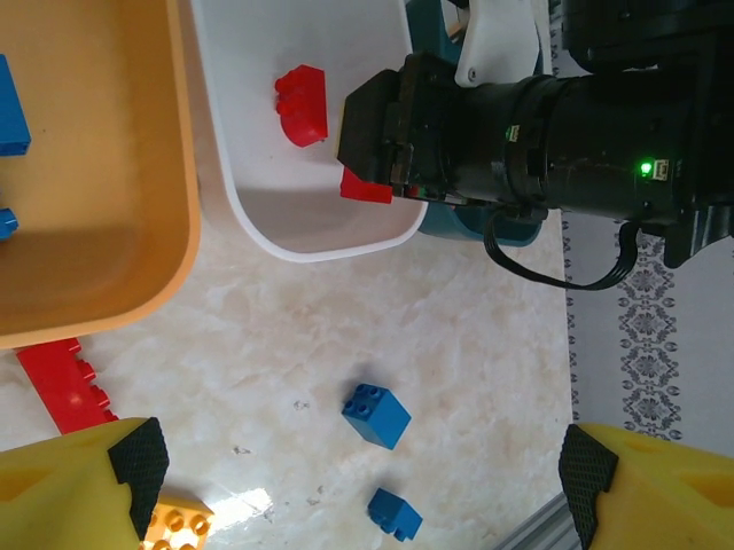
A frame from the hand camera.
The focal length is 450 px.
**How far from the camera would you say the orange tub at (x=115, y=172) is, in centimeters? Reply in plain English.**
The depth of the orange tub at (x=115, y=172) is 25.5 centimeters.

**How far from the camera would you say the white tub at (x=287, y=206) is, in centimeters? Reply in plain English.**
The depth of the white tub at (x=287, y=206) is 33.0 centimeters.

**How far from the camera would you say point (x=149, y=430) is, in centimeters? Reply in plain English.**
The depth of point (x=149, y=430) is 8.8 centimeters.

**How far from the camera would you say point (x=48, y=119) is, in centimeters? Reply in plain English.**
The depth of point (x=48, y=119) is 23.6 centimeters.

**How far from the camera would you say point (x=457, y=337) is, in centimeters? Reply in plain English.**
The depth of point (x=457, y=337) is 46.0 centimeters.

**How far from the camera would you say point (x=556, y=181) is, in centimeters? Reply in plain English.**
The depth of point (x=556, y=181) is 18.0 centimeters.

